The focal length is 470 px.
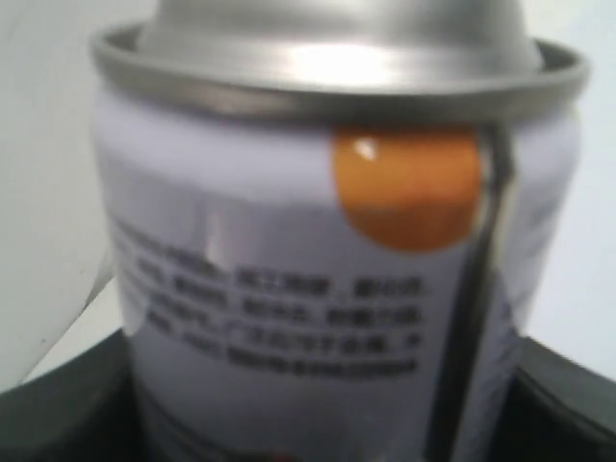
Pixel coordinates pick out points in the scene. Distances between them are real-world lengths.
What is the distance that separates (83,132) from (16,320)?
15.9 cm

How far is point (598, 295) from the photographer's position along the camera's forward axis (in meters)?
0.216

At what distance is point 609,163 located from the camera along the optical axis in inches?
9.25

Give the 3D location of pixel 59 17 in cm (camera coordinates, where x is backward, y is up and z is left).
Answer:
(-25.6, 10.3, 13.2)

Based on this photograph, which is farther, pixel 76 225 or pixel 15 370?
pixel 15 370

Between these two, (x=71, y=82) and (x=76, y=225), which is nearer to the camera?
(x=71, y=82)

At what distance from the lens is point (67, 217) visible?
330 millimetres

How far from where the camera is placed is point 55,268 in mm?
349

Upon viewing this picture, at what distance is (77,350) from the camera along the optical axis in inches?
14.63

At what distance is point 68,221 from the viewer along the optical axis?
0.333 m

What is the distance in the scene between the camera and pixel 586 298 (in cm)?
21.8

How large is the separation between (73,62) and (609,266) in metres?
0.299

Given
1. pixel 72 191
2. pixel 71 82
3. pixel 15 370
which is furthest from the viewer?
pixel 15 370

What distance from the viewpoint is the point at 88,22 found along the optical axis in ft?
0.876

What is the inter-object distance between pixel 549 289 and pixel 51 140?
290 millimetres

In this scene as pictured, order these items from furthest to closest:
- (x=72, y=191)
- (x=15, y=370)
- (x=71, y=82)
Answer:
(x=15, y=370) > (x=72, y=191) > (x=71, y=82)

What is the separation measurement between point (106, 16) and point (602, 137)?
274mm

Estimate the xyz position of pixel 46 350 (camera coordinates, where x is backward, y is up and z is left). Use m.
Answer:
(-0.389, -0.115, 0.211)

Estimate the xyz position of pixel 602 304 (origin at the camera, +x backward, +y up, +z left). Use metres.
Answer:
(-0.215, -0.043, -0.133)

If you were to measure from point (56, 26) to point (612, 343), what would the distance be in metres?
0.314

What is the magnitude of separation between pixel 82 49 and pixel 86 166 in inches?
3.09

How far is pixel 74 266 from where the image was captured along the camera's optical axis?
14.12 inches
